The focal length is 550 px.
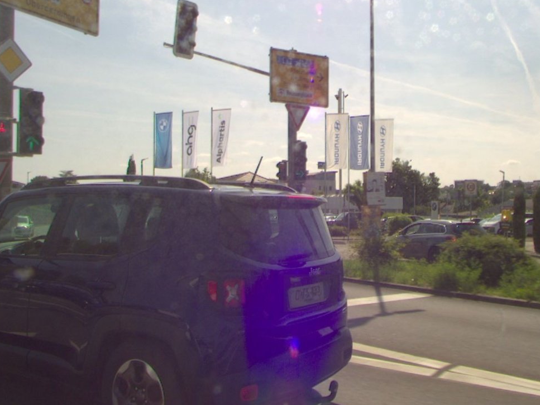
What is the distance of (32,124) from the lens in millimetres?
10125

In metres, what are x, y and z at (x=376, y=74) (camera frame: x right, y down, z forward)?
(2.89, -3.35, 14.65)

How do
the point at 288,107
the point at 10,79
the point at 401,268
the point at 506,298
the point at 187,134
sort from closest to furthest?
the point at 506,298, the point at 10,79, the point at 401,268, the point at 288,107, the point at 187,134

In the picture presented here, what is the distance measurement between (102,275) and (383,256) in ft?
34.3

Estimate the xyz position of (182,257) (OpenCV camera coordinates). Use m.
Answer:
(-0.51, 0.31, 3.25)

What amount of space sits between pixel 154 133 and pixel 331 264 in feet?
116

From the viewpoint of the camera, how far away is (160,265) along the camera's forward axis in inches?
128

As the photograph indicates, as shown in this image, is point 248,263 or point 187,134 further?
point 187,134

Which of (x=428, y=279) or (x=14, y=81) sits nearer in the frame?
(x=14, y=81)

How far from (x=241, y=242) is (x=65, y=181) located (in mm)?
1767

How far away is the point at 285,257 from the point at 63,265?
167 centimetres

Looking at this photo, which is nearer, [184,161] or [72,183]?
[72,183]

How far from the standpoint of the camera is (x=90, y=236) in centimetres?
371

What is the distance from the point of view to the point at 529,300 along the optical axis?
8966 millimetres

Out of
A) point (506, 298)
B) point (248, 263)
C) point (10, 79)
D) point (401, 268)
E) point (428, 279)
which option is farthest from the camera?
point (401, 268)

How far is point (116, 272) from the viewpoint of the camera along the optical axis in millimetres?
3450

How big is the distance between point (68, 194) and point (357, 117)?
34.6 metres

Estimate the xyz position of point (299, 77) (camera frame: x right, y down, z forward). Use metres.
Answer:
(0.86, -3.56, 16.13)

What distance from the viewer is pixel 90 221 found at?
143 inches

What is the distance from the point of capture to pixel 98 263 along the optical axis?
3640mm

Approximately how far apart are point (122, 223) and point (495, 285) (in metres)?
8.76

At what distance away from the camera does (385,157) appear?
37989 mm

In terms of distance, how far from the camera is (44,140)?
404 inches
